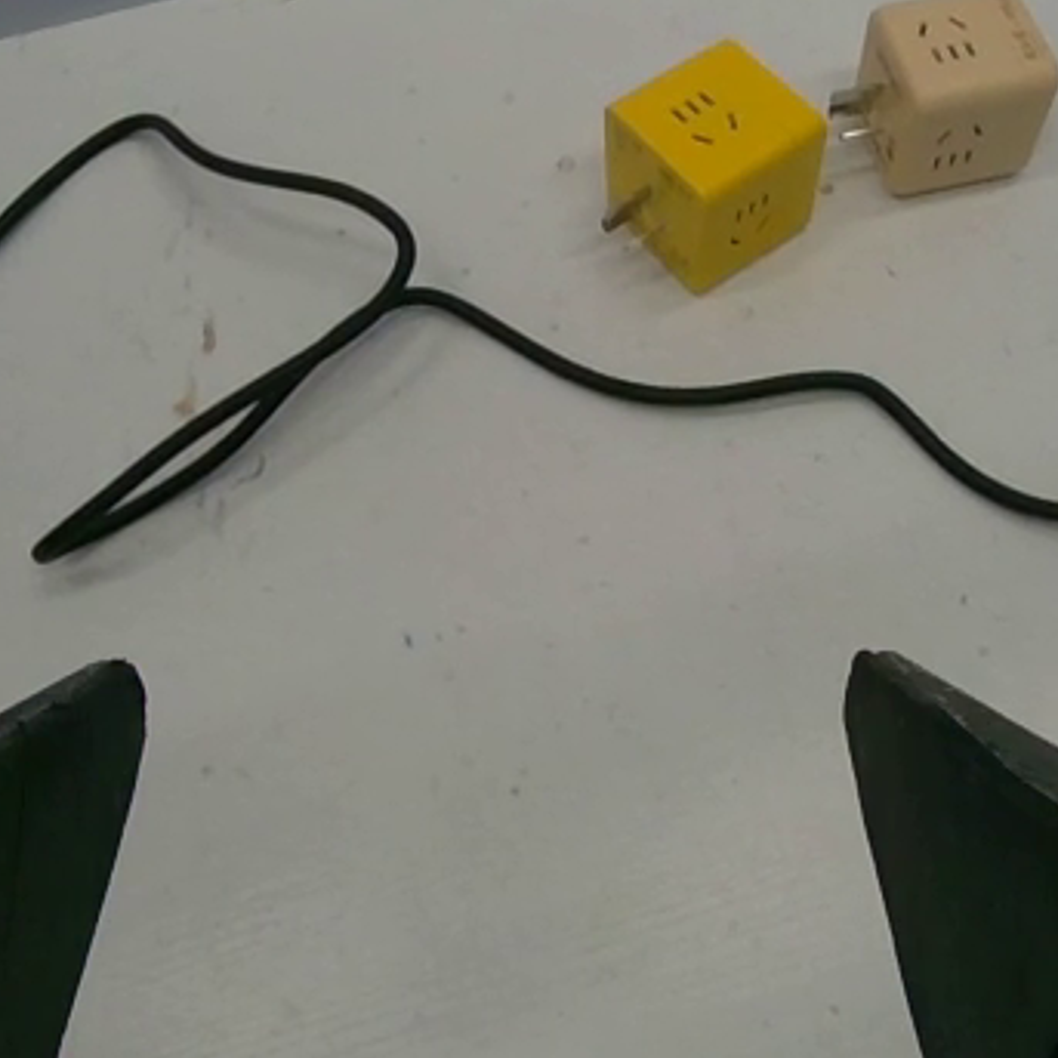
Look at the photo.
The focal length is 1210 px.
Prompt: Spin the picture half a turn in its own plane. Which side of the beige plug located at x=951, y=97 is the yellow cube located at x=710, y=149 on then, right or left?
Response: Right.

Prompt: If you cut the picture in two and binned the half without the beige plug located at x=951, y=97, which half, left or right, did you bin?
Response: Left.

